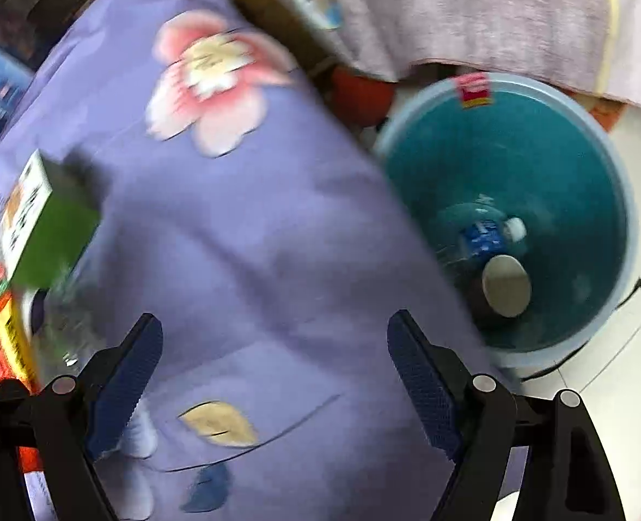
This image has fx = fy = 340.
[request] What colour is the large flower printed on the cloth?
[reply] Pink with a cream centre
[request] Which is the closer of the two, the surface at x=52, y=319 or the teal plastic bin at x=515, y=161?
[reply] The surface at x=52, y=319.
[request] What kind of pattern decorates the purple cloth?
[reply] Flowers and leaves
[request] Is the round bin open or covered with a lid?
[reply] The bin is open, with no lid on it.
[request] The purple floral bedsheet at x=258, y=226 is how far from the camera?
[reply] Roughly 18.7cm.
